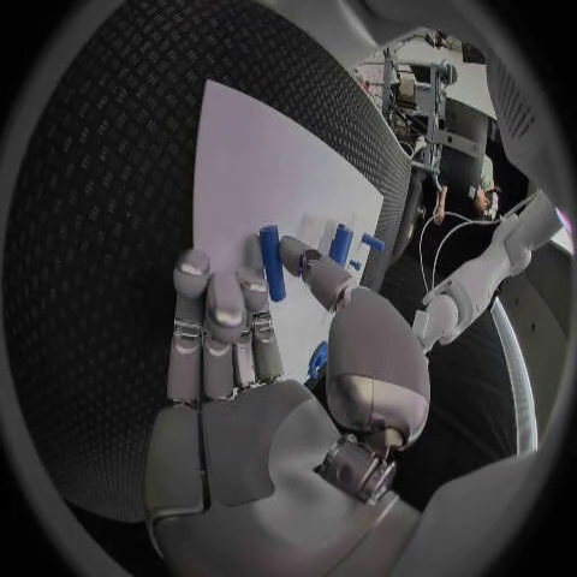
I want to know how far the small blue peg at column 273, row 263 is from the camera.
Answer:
Around 14.1 centimeters.
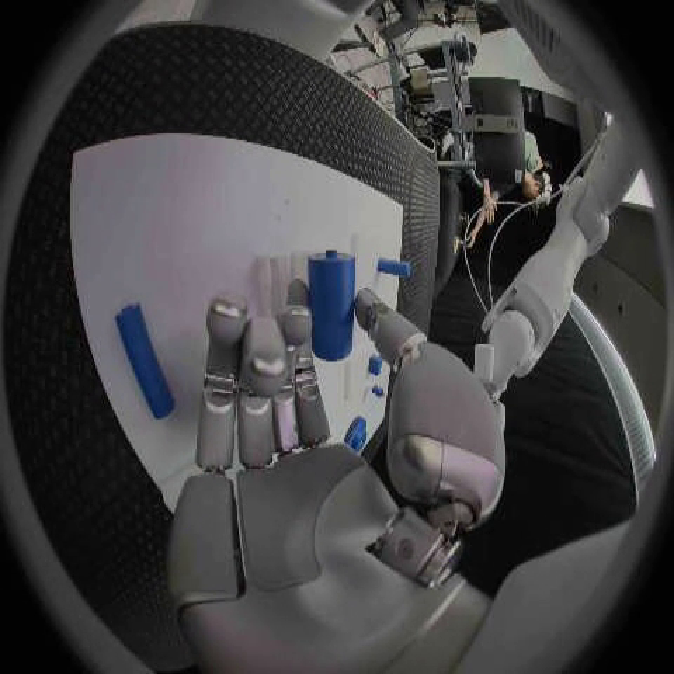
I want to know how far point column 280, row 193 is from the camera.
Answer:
Around 12.2 centimeters.
